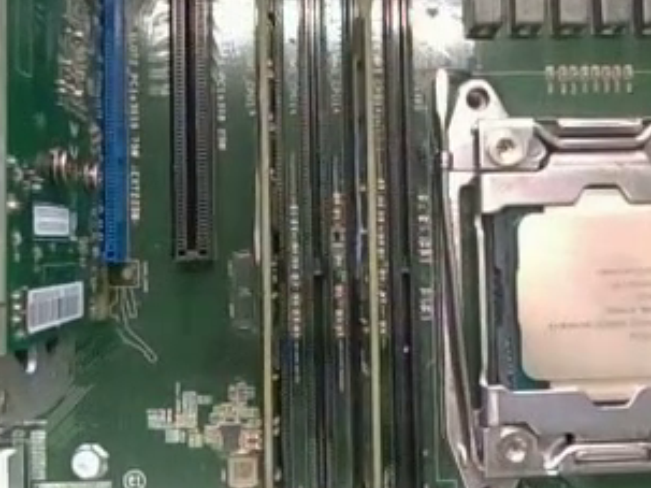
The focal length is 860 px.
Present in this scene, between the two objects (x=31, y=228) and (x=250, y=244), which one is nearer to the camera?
(x=31, y=228)

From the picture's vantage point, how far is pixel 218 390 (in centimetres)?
20.1

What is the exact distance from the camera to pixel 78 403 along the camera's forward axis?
0.200 m

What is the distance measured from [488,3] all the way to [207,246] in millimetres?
87

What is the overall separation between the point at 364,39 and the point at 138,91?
0.055m

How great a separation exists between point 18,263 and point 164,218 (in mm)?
67

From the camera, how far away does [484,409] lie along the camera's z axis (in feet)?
0.649

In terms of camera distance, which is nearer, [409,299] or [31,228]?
[31,228]

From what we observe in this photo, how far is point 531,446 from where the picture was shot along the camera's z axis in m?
0.197

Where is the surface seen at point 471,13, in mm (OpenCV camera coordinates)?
(35, -54, 198)

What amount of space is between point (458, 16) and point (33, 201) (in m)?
0.112

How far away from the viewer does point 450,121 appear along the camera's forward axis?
202 mm

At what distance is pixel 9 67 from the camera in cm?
13.3

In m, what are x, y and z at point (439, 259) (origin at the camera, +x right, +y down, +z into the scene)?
(0.027, 0.003, 0.201)

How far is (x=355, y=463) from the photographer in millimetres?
199

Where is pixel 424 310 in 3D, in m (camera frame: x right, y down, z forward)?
(0.023, 0.016, 0.201)

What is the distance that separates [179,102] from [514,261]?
0.283 ft

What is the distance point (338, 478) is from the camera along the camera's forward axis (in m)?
0.199

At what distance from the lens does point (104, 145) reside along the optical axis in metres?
0.190

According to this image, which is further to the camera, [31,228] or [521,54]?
[521,54]

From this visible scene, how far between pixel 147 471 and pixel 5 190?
0.305 ft
